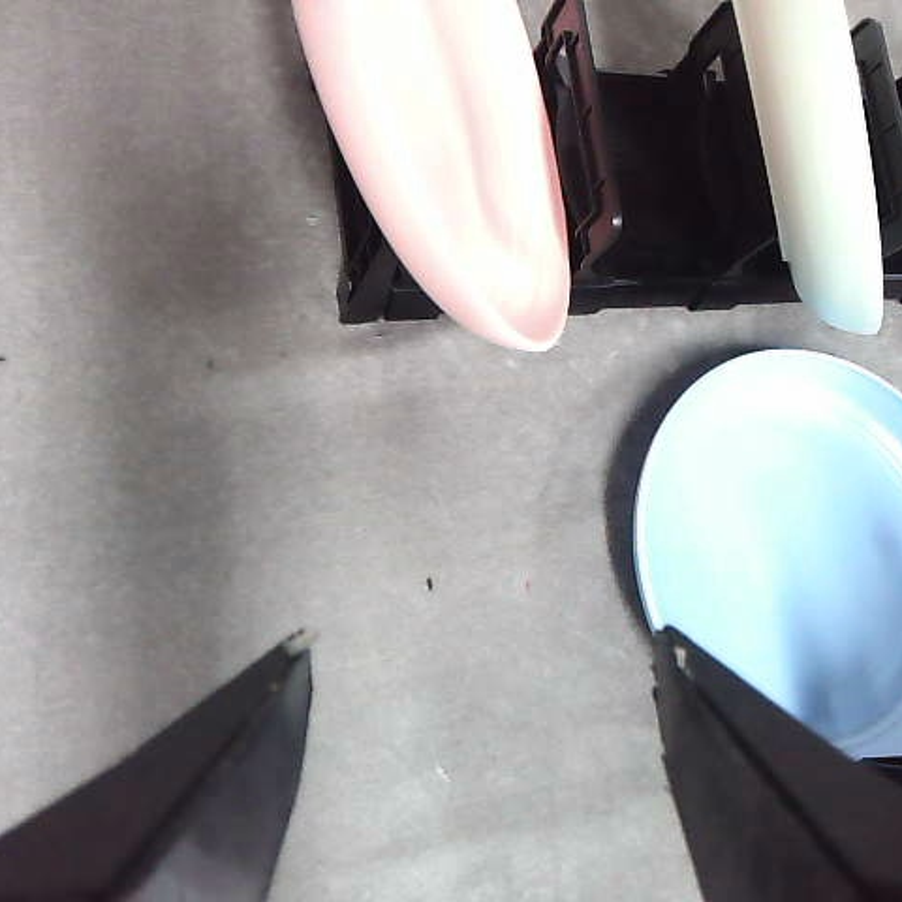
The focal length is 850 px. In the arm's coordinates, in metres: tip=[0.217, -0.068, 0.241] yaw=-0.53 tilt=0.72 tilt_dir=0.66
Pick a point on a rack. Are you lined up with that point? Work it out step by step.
Rack: at (660, 171)
Going straight down, the gripper lands at: (311, 694)
Offset right in the image ≈ 0.152 m
Offset up in the image ≈ 0.243 m
Image right, in the arm's axes = (cos(yaw), sin(yaw)) = (cos(-0.53), sin(-0.53)) = (0.863, -0.506)
Image up, in the arm's axes = (-sin(yaw), cos(yaw)) = (0.506, 0.863)
Move = offset right × image right + offset up × image up = 0.152 × (0.863, -0.506) + 0.243 × (0.506, 0.863) = (0.254, 0.133) m
Goal = tip + move = (0.217, -0.068) + (0.254, 0.133) = (0.471, 0.065) m
Length of the move = √(0.254² + 0.133²) = 0.287 m
Lined up (within 0.02 m)? 0.287 ≥ 0.02, so no
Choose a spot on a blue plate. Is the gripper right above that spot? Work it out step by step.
Blue plate: at (822, 538)
Going straight down, the gripper lands at: (311, 694)
Offset right in the image ≈ 0.242 m
Offset up in the image ≈ 0.073 m
Image right, in the arm's axes = (cos(yaw), sin(yaw)) = (cos(-0.53), sin(-0.53)) = (0.863, -0.506)
Image up, in the arm's axes = (-sin(yaw), cos(yaw)) = (0.506, 0.863)
Move = offset right × image right + offset up × image up = 0.242 × (0.863, -0.506) + 0.073 × (0.506, 0.863) = (0.246, -0.059) m
Goal = tip + move = (0.217, -0.068) + (0.246, -0.059) = (0.463, -0.127) m
Length of the move = √(0.246² + (-0.059)²) = 0.253 m
Lined up (within 0.02 m)? 0.253 ≥ 0.02, so no
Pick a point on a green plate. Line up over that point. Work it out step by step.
Green plate: at (808, 151)
Going straight down, the gripper lands at: (311, 694)
Offset right in the image ≈ 0.141 m
Offset up in the image ≈ 0.174 m
Image right, in the arm's axes = (cos(yaw), sin(yaw)) = (cos(-0.53), sin(-0.53)) = (0.863, -0.506)
Image up, in the arm's axes = (-sin(yaw), cos(yaw)) = (0.506, 0.863)
Move = offset right × image right + offset up × image up = 0.141 × (0.863, -0.506) + 0.174 × (0.506, 0.863) = (0.210, 0.079) m
Goal = tip + move = (0.217, -0.068) + (0.210, 0.079) = (0.427, 0.011) m
Length of the move = √(0.210² + 0.079²) = 0.224 m
Lined up before moving (within 0.02 m)? 0.224 ≥ 0.02, so no
